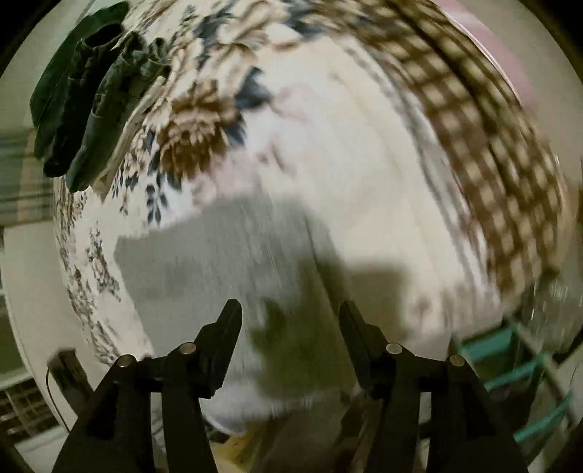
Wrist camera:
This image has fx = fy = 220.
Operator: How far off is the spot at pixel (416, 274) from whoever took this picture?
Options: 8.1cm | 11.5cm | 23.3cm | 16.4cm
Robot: 23.3cm
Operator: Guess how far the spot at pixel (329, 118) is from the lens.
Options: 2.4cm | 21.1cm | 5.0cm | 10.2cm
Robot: 21.1cm
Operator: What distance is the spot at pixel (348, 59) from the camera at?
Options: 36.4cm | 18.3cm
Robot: 18.3cm
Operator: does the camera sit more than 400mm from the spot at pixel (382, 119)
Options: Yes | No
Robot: No
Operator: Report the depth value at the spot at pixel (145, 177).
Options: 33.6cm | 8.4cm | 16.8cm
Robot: 33.6cm
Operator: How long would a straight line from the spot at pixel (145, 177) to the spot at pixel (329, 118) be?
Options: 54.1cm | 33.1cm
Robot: 33.1cm
